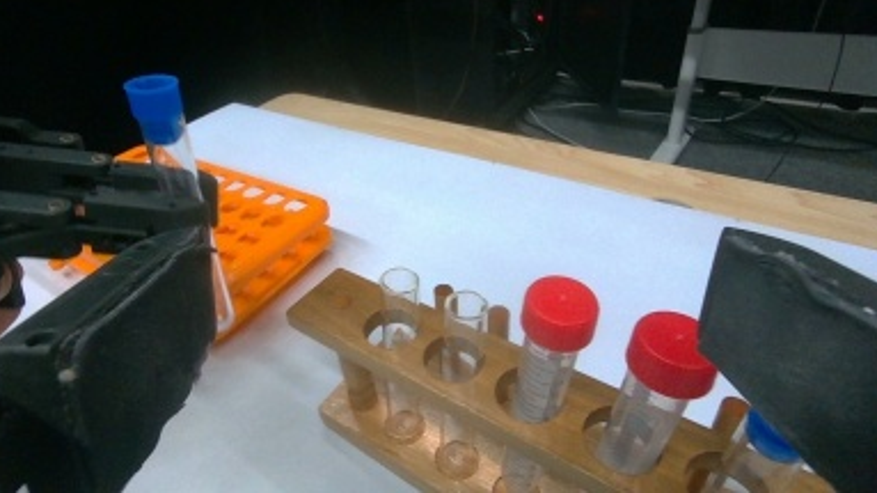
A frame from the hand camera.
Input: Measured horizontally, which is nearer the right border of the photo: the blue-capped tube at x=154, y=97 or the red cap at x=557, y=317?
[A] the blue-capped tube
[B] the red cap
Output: [B] the red cap
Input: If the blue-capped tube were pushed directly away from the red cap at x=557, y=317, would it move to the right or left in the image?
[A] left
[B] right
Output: [A] left
